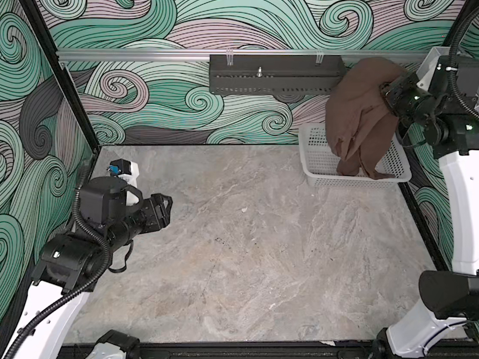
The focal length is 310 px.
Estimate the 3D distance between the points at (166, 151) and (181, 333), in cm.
67.2
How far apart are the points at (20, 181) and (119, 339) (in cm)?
50.4
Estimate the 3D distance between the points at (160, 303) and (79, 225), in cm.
48.6
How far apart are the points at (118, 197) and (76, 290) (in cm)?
14.0
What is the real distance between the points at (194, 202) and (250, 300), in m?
0.373
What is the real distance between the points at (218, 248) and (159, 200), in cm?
41.4
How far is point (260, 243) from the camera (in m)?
0.977
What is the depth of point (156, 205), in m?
0.592
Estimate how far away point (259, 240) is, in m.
0.987
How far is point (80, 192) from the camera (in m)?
0.465
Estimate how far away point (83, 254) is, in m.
0.427
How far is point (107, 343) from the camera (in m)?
0.644
